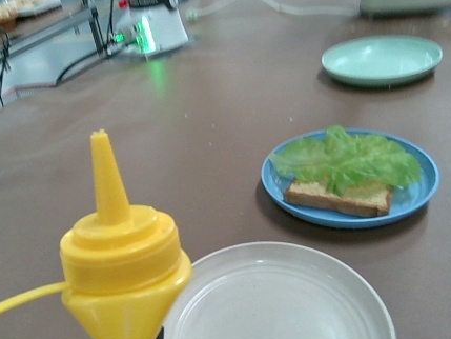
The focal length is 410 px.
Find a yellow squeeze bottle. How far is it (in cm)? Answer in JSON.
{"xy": [127, 266], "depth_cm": 11.7}
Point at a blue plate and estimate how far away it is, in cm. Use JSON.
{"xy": [410, 198], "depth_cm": 44.0}
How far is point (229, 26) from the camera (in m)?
1.169
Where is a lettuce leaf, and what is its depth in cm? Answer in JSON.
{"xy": [344, 158], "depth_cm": 48.8}
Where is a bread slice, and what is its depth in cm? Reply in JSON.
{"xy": [370, 198], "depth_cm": 44.8}
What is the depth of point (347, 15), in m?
1.061
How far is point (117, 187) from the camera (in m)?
0.124
